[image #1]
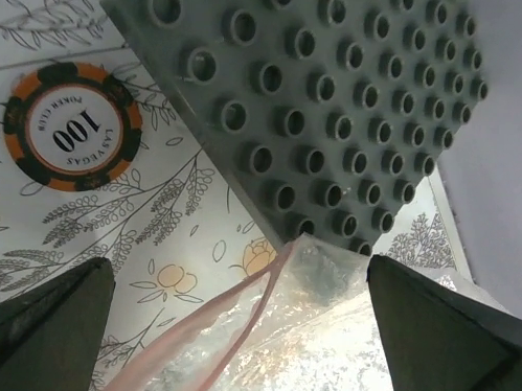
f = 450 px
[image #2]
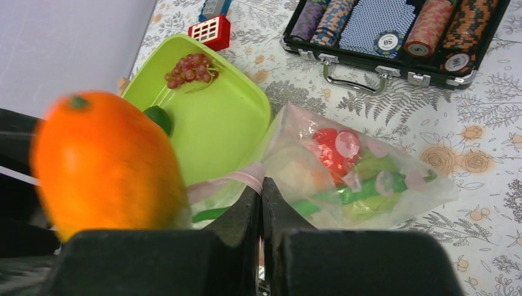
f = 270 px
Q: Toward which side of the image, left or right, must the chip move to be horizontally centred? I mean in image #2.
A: Left.
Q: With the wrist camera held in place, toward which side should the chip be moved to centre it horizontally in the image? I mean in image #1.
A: Right.
